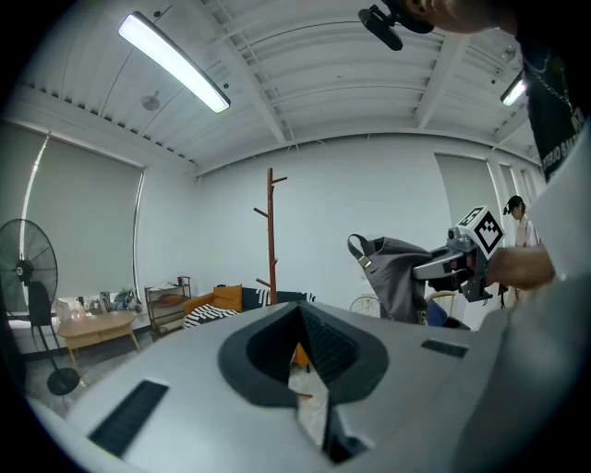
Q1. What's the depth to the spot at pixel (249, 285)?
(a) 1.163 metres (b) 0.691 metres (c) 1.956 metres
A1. c

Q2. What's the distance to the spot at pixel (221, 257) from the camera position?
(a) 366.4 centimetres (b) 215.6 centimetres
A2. b

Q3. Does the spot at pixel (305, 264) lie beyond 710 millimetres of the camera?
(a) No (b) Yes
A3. b

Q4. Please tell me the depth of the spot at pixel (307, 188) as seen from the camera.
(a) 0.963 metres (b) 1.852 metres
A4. b

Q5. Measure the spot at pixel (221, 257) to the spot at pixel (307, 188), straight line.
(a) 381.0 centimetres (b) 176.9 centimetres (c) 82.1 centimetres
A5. b

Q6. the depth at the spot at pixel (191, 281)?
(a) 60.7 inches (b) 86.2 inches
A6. b

